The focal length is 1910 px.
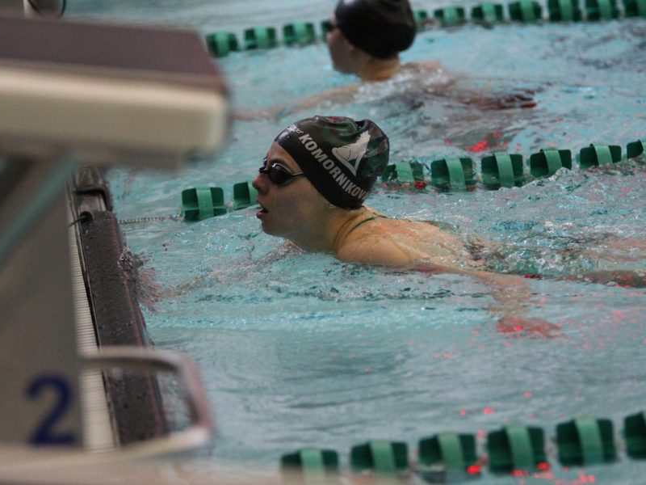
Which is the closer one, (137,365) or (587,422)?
(137,365)

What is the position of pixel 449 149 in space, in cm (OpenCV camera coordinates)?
(57, -42, 856)

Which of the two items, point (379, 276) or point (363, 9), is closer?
point (379, 276)

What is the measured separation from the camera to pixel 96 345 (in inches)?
179

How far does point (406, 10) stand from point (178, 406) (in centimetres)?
600

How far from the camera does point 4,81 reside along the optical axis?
163 cm

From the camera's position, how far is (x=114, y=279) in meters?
5.51

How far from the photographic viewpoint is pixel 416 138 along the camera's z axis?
8914 millimetres

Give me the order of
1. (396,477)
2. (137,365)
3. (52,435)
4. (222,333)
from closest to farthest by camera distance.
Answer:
(52,435), (137,365), (396,477), (222,333)

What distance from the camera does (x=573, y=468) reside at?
3.87m

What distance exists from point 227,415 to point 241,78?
7.54 metres

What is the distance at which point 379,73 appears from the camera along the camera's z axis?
1019 centimetres

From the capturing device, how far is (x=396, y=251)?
5562 mm

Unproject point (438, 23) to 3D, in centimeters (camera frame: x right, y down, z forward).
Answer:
(79, -150, 1305)

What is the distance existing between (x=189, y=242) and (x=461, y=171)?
1398mm

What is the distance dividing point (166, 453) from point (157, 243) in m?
5.19

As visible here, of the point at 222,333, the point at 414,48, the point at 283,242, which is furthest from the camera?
the point at 414,48

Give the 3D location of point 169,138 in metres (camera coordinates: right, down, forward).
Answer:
(-0.13, -0.09, 1.63)

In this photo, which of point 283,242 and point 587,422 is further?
point 283,242

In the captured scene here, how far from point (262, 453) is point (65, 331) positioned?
205 centimetres

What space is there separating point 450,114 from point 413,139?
1.75 feet

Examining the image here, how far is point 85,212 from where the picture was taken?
676 cm

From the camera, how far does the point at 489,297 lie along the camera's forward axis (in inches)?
214
